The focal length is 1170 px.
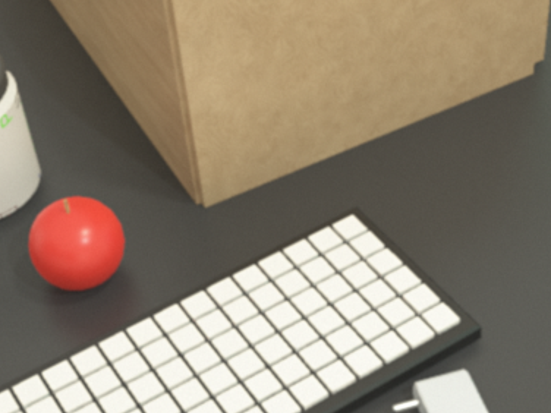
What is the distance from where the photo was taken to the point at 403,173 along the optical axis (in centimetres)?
82.4

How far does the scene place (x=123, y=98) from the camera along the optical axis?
0.901 metres

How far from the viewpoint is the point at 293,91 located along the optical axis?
78.7 centimetres

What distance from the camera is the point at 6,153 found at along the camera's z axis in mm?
787

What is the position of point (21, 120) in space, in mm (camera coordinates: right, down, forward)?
(-173, -58, 798)

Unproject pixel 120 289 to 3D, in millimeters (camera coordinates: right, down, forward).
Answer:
(-101, 54, 763)

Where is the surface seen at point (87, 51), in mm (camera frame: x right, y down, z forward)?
(-154, -126, 957)

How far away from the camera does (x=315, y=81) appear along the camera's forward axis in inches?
31.16

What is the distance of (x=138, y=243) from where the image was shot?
79.3 cm

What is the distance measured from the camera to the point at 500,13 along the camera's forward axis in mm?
838

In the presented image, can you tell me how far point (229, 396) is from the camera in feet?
2.209

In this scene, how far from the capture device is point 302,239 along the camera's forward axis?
30.10 inches
